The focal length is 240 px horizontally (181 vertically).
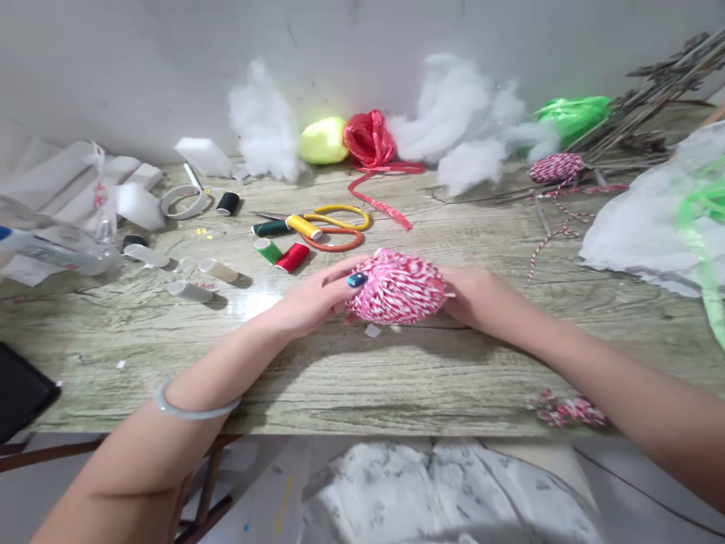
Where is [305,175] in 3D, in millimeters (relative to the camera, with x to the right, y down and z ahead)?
(-101, -222, 406)

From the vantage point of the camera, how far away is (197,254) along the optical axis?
13.36 inches

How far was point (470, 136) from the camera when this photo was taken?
13.69 inches

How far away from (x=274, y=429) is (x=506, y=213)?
43.9 centimetres

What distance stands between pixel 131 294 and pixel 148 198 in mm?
220

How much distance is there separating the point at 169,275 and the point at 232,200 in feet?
0.611

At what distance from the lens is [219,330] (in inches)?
10.90

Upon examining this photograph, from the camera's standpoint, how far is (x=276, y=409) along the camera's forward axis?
0.232 m

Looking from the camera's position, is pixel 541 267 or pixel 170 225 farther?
pixel 170 225

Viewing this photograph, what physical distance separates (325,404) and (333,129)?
50.7 centimetres

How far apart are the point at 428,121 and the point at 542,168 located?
0.189m

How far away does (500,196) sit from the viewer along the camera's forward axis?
365 millimetres

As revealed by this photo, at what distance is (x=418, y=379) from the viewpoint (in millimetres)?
242

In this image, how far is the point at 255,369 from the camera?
0.214 metres

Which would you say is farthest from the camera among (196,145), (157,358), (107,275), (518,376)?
(196,145)

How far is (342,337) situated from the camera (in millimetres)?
267

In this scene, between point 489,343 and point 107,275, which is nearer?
point 489,343

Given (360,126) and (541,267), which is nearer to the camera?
(541,267)

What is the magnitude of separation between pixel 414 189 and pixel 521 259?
0.677 ft

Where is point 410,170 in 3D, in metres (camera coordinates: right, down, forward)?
(0.077, -0.224, 0.399)

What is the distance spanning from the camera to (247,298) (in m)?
0.298

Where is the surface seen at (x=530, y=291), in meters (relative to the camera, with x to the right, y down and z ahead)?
(0.190, 0.030, 0.287)

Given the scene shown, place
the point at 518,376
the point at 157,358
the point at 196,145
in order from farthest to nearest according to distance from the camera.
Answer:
1. the point at 196,145
2. the point at 157,358
3. the point at 518,376
